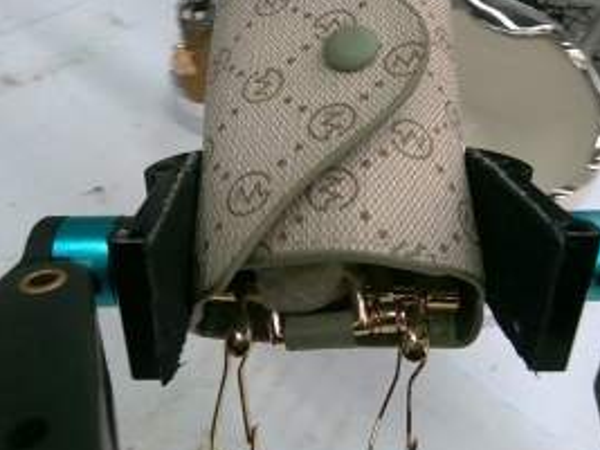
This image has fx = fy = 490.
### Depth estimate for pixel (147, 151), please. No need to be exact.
0.29 metres

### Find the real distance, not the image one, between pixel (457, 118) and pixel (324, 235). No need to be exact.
0.04 metres

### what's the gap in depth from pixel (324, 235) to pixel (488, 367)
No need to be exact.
0.15 metres

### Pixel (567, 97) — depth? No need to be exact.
0.22 metres

